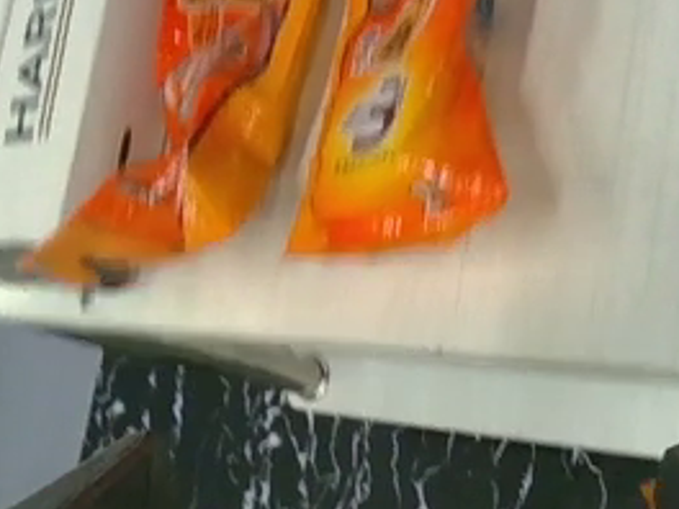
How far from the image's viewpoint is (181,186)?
0.271 m

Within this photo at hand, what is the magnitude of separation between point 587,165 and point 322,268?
0.080 m

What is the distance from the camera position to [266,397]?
76.8 centimetres

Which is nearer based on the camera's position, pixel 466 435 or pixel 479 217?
pixel 479 217

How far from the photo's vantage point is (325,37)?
0.299 meters

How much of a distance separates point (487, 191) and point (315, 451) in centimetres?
52.9

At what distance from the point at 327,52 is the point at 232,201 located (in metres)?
0.058

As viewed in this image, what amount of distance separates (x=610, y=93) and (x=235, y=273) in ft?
0.401

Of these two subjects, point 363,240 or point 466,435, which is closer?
point 363,240

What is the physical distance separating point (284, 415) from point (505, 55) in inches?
20.90

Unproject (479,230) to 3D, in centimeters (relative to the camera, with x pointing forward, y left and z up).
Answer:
(24.6, -3.4, 0.6)

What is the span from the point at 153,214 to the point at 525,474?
15.46 inches

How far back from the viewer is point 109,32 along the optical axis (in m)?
0.321

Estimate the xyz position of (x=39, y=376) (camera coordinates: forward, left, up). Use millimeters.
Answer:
(938, 273, -113)

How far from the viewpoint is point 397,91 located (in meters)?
0.240

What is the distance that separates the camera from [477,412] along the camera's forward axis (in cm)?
56.6

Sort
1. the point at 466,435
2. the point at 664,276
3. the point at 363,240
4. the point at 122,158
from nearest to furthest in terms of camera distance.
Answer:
the point at 664,276, the point at 363,240, the point at 122,158, the point at 466,435

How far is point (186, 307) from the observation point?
0.309m

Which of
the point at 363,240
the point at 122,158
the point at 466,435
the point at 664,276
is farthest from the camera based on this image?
the point at 466,435

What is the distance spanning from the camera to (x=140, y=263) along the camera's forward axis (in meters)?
0.328

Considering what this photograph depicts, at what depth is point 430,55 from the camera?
0.756ft

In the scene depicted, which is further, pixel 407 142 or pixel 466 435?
pixel 466 435

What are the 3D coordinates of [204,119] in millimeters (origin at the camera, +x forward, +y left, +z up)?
(275, 35, 35)
